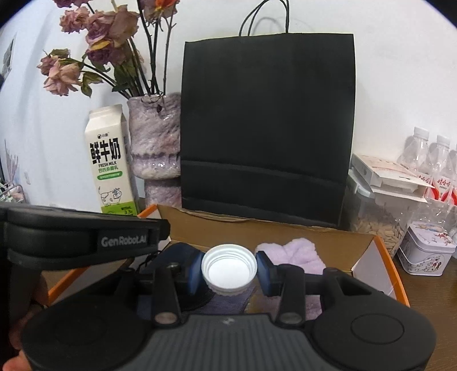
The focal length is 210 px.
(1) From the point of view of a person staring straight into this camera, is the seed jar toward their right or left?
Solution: left
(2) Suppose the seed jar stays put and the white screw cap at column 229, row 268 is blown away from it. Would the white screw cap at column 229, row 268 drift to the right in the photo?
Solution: no
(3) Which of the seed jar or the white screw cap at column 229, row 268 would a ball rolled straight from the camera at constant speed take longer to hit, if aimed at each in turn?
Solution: the seed jar
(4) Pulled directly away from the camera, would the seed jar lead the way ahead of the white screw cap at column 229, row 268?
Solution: yes
